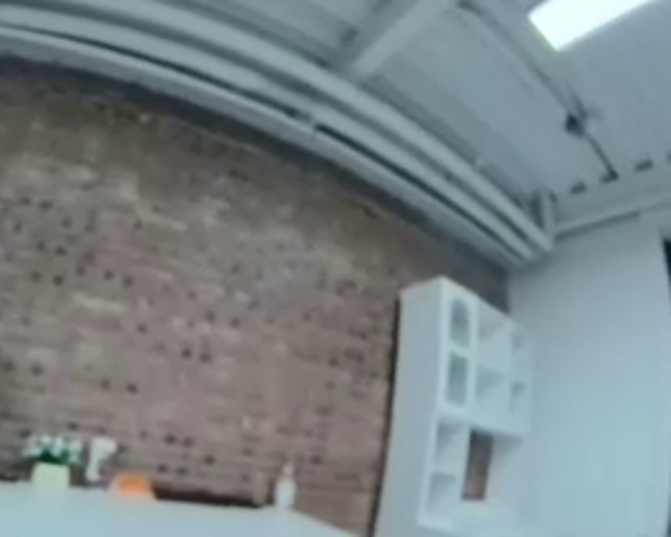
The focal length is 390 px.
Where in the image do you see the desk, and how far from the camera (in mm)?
(158, 533), 719 mm

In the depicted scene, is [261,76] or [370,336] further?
[370,336]

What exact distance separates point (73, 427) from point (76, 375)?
187mm

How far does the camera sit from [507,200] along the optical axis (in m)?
2.49

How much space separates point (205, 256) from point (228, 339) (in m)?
0.35

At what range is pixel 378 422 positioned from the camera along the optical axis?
1922 millimetres

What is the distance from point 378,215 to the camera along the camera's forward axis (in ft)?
7.67

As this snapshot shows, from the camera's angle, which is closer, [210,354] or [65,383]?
[65,383]

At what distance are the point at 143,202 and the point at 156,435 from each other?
0.93 meters

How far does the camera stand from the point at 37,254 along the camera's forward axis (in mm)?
1139

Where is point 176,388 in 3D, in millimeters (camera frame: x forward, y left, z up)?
(1313, 568, -429)

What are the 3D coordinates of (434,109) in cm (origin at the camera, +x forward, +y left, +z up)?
(239.3, -58.0, 89.0)

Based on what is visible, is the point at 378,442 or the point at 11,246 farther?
the point at 378,442

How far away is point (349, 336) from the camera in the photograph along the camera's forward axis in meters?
1.94

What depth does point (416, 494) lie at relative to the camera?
162.4cm

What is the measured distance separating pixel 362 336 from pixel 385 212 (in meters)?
0.76

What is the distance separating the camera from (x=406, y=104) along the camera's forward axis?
7.762ft

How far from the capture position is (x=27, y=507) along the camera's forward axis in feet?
1.98
